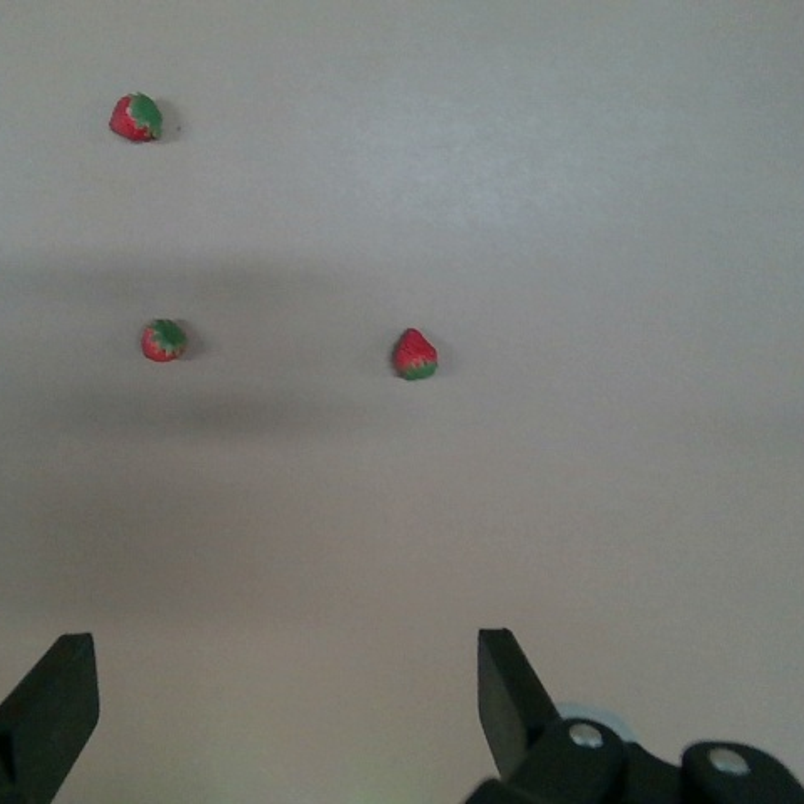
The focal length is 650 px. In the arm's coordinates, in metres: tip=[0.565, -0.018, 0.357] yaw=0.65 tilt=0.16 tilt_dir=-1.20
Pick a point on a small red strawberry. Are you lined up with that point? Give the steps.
Small red strawberry: pixel (164, 342)
Spot straight below the gripper: (332, 357)
Error right in the image ≈ -0.126 m
Error up in the image ≈ 0.018 m
Image right, in the arm's axes = (cos(yaw), sin(yaw)) = (cos(0.65), sin(0.65)) = (0.796, 0.605)
Image up, in the arm's axes = (-sin(yaw), cos(yaw)) = (-0.605, 0.796)
Move = error right * image right + error up * image up = -0.126 * (0.796, 0.605) + 0.018 * (-0.605, 0.796) = (-0.111, -0.062) m
Goal = tip + move = (0.565, -0.018) + (-0.111, -0.062) = (0.454, -0.080) m
Distance to move = sqrt((-0.111)^2 + (-0.062)^2) = 0.127 m
Lined up (within 0.02 m)? 0.127 >= 0.02, so no
